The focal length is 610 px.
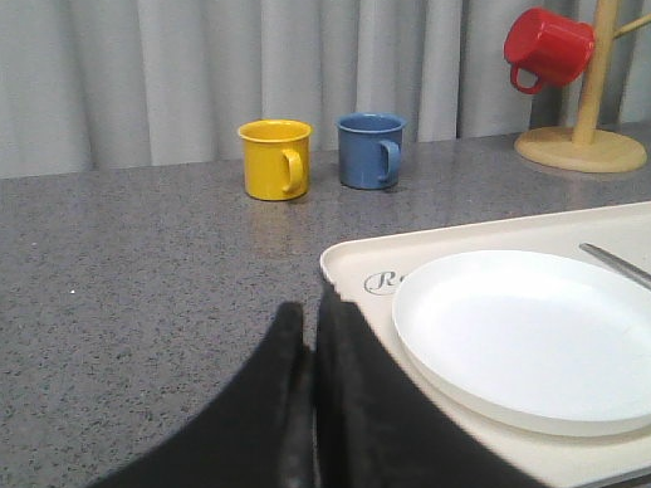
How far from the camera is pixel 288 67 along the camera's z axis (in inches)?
29.10

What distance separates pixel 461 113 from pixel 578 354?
513 millimetres

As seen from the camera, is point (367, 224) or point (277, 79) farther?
point (277, 79)

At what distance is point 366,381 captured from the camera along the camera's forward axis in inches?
3.51

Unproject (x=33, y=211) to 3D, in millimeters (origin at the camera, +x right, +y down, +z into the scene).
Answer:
(-295, -33, 623)

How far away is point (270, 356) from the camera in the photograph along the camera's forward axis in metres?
0.099

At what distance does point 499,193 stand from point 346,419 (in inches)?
24.16

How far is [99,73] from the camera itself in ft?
2.296

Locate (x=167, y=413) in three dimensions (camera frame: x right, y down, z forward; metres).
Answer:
(-0.089, 0.095, 0.357)

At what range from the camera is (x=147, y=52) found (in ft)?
2.255

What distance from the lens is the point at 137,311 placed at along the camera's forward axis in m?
0.452

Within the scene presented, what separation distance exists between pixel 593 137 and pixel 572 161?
7.4cm

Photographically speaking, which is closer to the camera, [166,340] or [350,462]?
[350,462]

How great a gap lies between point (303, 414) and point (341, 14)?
0.727m

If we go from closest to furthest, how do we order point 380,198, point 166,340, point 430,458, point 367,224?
1. point 430,458
2. point 166,340
3. point 367,224
4. point 380,198

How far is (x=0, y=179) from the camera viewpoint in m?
0.707

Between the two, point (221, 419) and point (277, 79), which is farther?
point (277, 79)

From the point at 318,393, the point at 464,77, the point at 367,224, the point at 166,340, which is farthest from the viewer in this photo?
the point at 464,77

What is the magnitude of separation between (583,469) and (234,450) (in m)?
0.297

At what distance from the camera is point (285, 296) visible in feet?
1.543

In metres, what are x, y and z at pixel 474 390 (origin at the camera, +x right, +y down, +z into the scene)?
(0.087, 0.085, 0.368)

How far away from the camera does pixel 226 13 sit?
2.319ft

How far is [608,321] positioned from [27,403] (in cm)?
37.3
